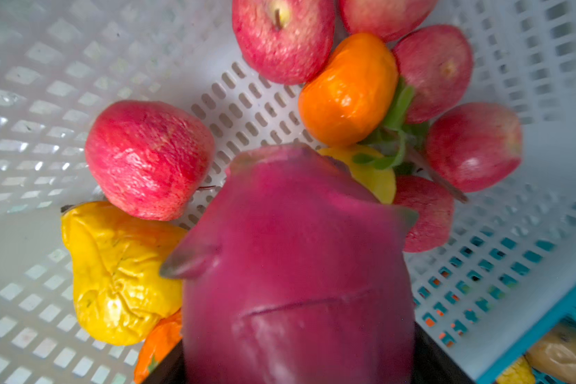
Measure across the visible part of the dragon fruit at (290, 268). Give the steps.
True span ~ 6.8 cm
Edges: (161, 268), (407, 268)
Apparent span = 407 - 161 = 246 px
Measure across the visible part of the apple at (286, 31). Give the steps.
True span ~ 5.2 cm
Edges: (234, 31), (334, 31)
Apparent span = 334 - 234 = 100 px
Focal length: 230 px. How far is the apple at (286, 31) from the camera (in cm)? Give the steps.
Distance = focal length * true span / apparent span = 230 * 5.2 / 100 = 12.0 cm
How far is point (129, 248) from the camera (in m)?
0.123
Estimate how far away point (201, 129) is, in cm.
12.9
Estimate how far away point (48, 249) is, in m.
0.145
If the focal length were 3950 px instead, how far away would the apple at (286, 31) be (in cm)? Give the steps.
Distance = focal length * true span / apparent span = 3950 * 5.2 / 100 = 205.4 cm
